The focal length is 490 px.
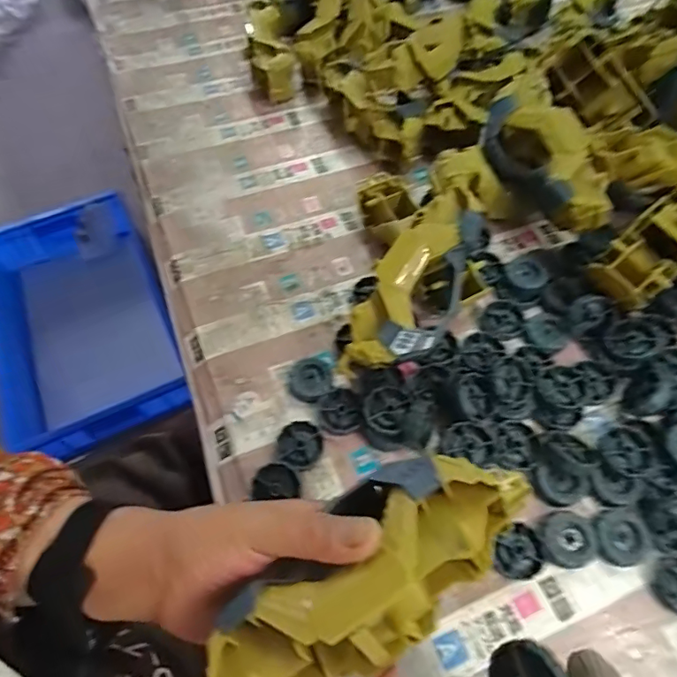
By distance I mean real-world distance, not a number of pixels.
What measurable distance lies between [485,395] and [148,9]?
2.659ft

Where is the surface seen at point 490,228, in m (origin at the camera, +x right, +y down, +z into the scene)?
(0.160, -0.116, 0.520)

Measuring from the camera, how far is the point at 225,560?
249 mm

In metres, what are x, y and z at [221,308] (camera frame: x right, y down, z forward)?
(-0.113, -0.029, 0.473)

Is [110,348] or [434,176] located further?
[110,348]

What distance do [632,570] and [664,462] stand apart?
0.085 m

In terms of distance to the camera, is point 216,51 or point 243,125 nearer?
point 243,125

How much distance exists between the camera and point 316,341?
45.2 cm

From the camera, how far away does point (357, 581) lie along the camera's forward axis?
22.9cm

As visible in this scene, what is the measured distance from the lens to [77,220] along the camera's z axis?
136.6cm

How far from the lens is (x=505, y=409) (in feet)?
1.320

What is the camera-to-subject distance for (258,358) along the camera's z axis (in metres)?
0.446

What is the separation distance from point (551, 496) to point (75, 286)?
133.6 centimetres

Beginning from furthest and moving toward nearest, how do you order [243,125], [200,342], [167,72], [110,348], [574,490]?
1. [110,348]
2. [167,72]
3. [243,125]
4. [200,342]
5. [574,490]

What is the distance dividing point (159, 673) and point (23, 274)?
1314 millimetres

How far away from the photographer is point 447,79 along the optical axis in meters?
0.576

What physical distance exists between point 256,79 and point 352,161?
0.207m

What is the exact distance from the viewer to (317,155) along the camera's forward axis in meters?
0.595

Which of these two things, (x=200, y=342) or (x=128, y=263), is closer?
(x=200, y=342)

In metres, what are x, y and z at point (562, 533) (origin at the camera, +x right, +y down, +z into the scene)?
(0.165, 0.143, 0.362)

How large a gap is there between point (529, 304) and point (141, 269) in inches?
44.86

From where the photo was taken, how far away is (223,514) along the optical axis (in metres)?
0.256

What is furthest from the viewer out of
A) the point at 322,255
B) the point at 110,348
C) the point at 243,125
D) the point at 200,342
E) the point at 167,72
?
the point at 110,348
